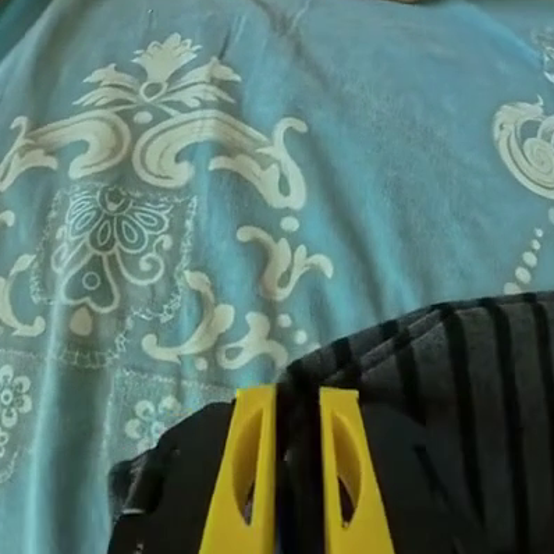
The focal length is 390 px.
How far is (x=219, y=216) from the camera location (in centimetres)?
29.8

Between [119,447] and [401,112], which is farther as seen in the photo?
[401,112]

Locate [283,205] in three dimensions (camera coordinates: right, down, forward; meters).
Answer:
(0.004, -0.055, 0.301)

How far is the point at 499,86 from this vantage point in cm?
37.0

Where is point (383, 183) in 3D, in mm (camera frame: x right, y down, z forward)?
(82, -78, 310)

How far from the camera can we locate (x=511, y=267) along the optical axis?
281 mm

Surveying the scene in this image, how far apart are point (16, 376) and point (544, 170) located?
48.7 centimetres

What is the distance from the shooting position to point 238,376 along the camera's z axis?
9.63 inches

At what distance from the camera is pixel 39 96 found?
36.8cm

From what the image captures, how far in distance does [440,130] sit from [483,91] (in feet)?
0.311

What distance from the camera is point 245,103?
0.344 meters

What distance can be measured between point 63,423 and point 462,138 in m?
0.400

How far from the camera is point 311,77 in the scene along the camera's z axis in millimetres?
359

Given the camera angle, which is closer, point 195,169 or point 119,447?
point 119,447

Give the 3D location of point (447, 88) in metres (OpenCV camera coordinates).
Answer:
(0.162, -0.199, 0.362)

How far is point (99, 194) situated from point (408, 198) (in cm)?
24.5

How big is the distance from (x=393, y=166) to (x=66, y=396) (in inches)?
11.94

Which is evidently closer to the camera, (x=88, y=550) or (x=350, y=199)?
(x=88, y=550)

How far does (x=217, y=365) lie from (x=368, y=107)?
26.0cm

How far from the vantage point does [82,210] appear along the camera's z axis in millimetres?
306

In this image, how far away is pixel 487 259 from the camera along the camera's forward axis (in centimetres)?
28.3
